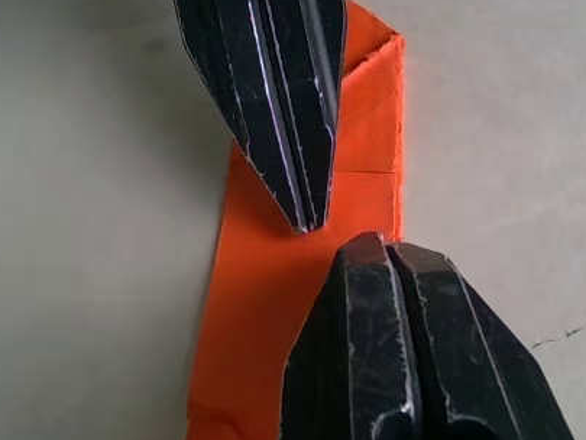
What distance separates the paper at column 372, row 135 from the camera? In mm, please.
124
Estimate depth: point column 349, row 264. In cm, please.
8.4
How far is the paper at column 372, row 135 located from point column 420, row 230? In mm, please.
24
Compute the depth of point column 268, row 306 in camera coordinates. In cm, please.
11.2
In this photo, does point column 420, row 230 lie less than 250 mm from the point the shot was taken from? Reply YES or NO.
YES
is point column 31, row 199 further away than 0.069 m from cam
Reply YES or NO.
YES
